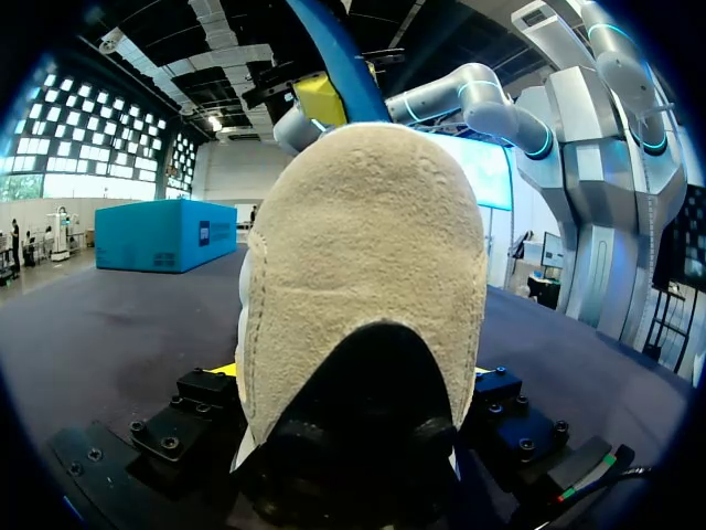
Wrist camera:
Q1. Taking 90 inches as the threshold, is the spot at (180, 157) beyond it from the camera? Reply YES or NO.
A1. YES

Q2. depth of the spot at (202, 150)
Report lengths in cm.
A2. 535.1 centimetres

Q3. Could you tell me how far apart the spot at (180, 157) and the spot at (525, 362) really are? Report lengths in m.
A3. 7.582 metres

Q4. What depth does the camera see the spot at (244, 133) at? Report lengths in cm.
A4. 534.5 centimetres

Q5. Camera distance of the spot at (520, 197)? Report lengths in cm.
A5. 248.7 centimetres

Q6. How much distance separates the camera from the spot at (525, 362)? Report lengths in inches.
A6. 5.9 inches

